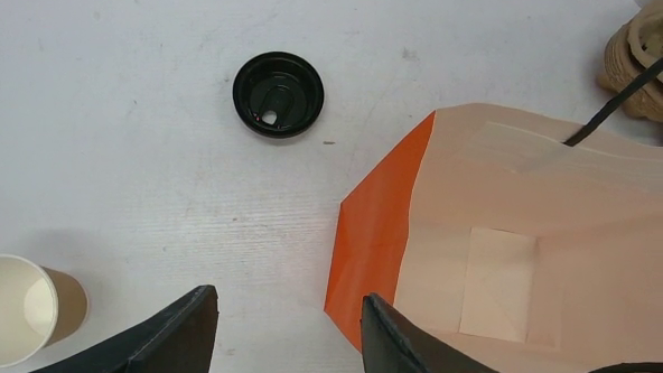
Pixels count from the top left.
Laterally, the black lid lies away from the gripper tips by 24 millimetres left.
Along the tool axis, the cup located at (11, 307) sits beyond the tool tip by 129 millimetres.
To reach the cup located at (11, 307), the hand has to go left.
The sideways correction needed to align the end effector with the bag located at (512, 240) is 218 millimetres right.
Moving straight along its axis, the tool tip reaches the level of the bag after 214 millimetres.
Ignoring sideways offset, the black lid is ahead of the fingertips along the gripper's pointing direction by 325 millimetres.
